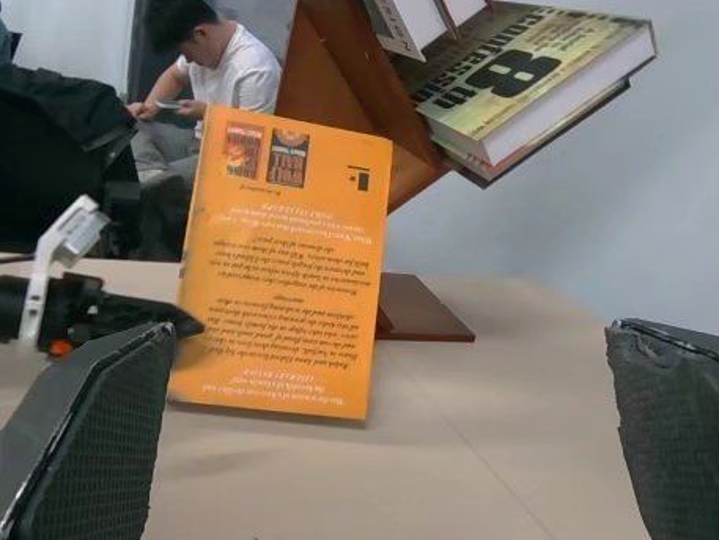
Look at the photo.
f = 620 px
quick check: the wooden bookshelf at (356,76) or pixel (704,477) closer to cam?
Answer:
pixel (704,477)
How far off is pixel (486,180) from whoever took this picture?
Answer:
about 53.9 centimeters
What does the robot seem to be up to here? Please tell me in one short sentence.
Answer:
It seems to be handling books at a small tabletop shelf.
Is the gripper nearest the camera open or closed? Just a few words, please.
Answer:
It is open.
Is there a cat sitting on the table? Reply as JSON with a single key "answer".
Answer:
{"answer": "no"}
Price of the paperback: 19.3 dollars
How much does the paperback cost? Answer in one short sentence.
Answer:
The paperback costs 19.3 dollars.
